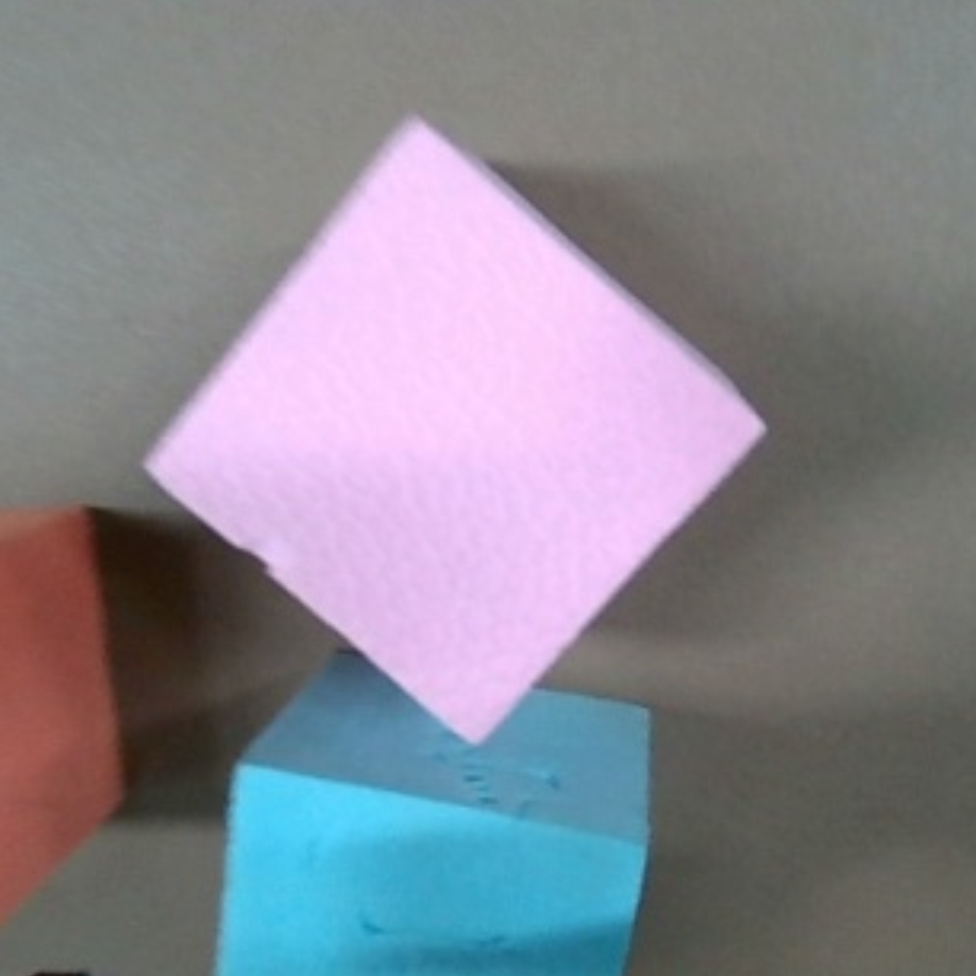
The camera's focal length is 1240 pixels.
[INFO] direct distance the pink block at (x=454, y=432)–the light blue block at (x=435, y=894) (centimeters): 6.9
[INFO] width across the pink block at (x=454, y=432) (centimeters): 5.9
